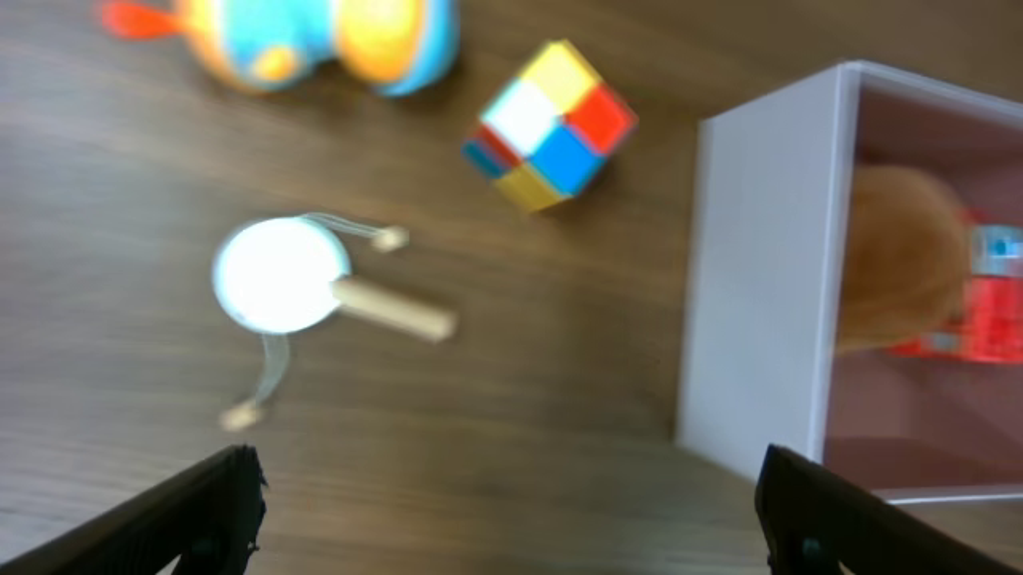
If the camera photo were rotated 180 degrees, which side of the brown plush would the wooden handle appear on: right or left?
right
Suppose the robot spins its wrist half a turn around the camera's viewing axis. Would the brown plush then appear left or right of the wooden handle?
left
